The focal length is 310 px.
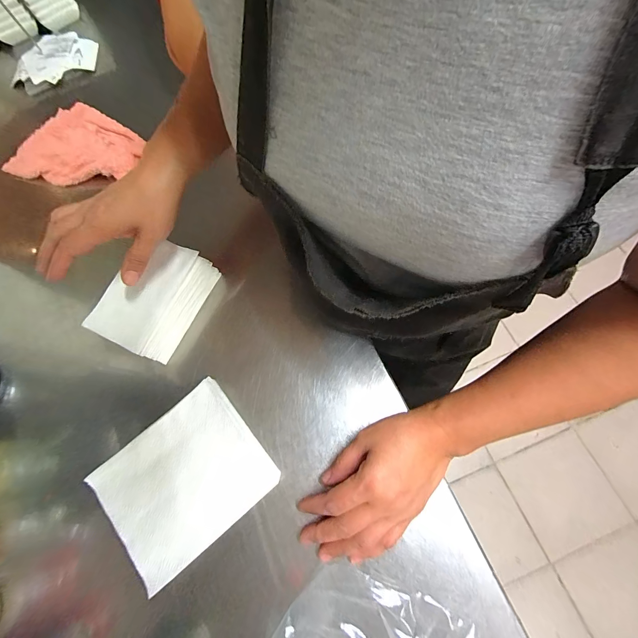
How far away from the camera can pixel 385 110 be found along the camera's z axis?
15.3 cm

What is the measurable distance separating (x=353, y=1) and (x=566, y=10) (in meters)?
0.083

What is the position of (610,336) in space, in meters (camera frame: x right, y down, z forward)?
(0.211, 0.013, 0.226)

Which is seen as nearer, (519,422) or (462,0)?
(462,0)

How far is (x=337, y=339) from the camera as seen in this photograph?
36.3 cm

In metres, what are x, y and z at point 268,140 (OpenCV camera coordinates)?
(-0.032, -0.114, 0.199)

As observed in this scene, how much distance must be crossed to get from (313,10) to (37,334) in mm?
541

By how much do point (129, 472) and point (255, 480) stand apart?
131 mm

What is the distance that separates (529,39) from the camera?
0.113 metres

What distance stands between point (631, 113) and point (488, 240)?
0.208 ft

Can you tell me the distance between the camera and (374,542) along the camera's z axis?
0.883 feet

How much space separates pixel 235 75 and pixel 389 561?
1.320 ft

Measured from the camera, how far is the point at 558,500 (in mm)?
1036

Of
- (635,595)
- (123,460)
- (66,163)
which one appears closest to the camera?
(123,460)

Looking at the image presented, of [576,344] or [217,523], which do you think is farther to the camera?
[217,523]

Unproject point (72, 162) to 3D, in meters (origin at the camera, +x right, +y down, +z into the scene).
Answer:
(-0.374, -0.237, 0.472)

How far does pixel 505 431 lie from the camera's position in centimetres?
26.8

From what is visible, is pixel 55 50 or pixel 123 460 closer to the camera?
pixel 123 460

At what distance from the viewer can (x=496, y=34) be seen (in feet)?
0.382

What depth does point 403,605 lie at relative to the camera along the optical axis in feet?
0.900

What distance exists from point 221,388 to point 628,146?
35.3 centimetres

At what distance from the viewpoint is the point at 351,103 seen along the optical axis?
161 millimetres

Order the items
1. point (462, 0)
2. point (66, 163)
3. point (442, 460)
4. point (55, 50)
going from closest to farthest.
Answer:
point (462, 0), point (442, 460), point (66, 163), point (55, 50)
